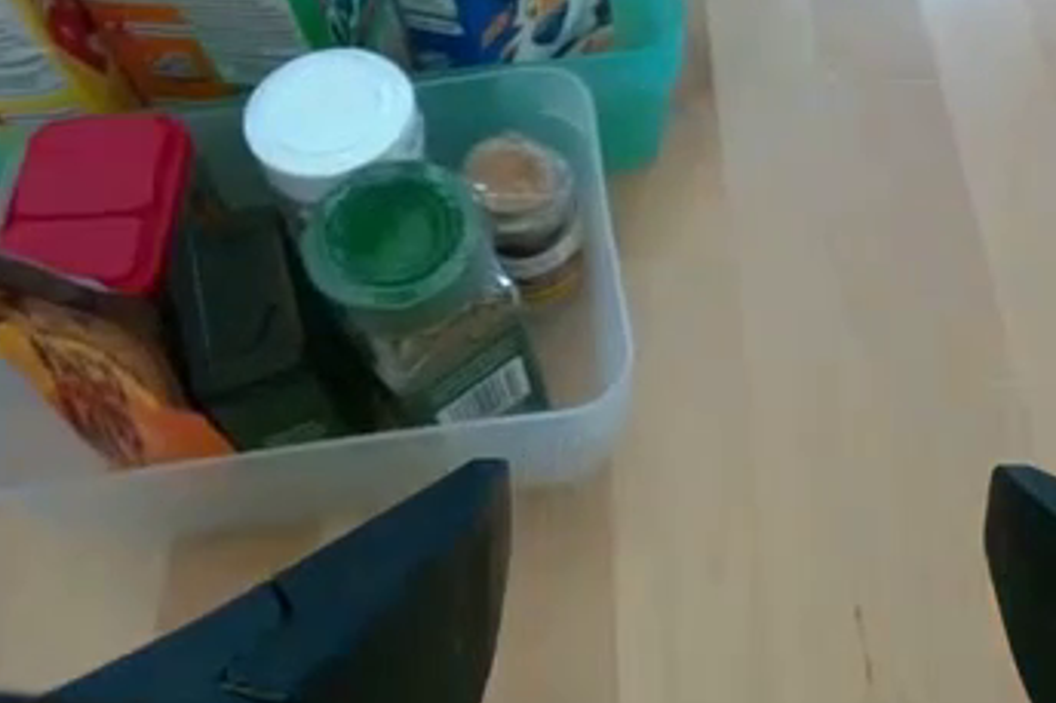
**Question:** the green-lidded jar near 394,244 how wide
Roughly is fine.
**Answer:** 0.04 metres

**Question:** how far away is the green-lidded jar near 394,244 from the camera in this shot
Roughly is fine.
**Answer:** 0.24 metres

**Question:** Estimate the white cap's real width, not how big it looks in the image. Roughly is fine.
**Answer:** 0.04 metres

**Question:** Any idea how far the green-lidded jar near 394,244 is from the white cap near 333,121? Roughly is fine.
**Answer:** 0.04 metres

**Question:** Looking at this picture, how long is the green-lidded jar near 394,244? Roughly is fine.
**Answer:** 0.08 metres

